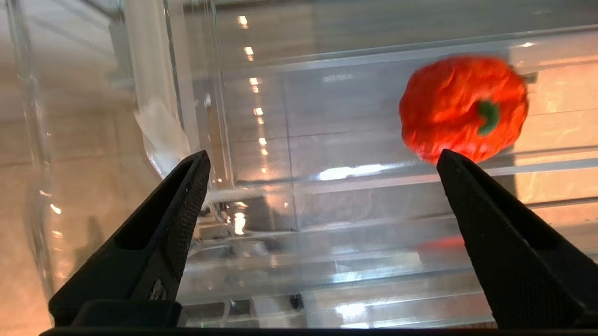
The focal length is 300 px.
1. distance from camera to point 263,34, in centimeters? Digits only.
30.5
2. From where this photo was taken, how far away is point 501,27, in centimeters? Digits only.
30.1
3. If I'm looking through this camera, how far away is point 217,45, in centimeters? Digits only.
30.7
